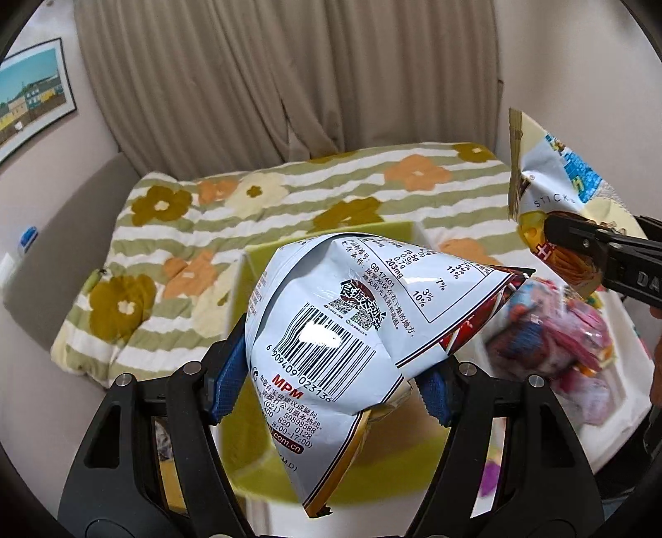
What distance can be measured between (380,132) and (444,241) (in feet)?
2.543

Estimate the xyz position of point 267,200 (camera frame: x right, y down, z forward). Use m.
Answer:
(-0.253, -0.215, 0.972)

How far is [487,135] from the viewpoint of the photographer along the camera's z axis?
1.135 meters

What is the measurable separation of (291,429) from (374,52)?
4.285 ft

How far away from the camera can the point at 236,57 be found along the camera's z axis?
833mm

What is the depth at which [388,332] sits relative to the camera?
7.2cm

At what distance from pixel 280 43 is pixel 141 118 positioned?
820mm

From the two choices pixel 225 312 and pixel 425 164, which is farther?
pixel 425 164

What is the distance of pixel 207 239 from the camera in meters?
0.877

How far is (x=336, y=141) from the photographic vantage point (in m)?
1.235

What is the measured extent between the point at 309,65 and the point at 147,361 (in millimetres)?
1301

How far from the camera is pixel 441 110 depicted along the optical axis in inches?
45.35

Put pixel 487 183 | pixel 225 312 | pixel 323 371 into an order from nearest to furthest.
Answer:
1. pixel 323 371
2. pixel 225 312
3. pixel 487 183

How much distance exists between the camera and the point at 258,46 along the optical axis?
2.683 ft

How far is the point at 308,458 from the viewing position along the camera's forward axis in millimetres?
63

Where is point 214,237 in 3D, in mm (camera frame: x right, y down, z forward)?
(-432, -64, 881)

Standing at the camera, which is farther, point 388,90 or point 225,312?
point 388,90

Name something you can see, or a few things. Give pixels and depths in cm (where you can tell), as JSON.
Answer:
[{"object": "barcode", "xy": [324, 350], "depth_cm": 7.2}, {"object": "green cardboard box", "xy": [265, 265]}]
